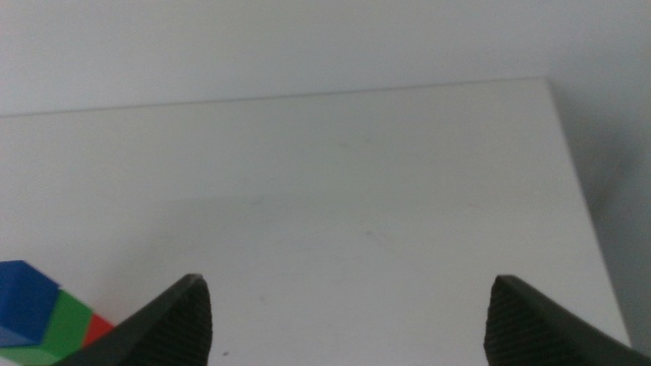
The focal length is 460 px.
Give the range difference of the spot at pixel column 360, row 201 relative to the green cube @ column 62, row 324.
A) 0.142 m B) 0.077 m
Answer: A)
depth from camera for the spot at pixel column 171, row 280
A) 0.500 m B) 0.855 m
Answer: A)
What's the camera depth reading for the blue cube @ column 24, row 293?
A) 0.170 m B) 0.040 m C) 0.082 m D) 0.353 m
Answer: D)
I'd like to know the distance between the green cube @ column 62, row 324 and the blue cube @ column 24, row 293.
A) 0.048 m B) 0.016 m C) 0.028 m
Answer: A)
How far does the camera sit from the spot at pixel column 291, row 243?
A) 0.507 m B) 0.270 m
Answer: A)
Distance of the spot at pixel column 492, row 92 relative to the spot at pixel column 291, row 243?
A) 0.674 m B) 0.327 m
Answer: B)
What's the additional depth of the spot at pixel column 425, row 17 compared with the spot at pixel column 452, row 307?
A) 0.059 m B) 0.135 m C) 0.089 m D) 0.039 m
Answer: C)
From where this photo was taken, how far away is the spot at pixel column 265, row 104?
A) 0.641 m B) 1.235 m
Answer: A)
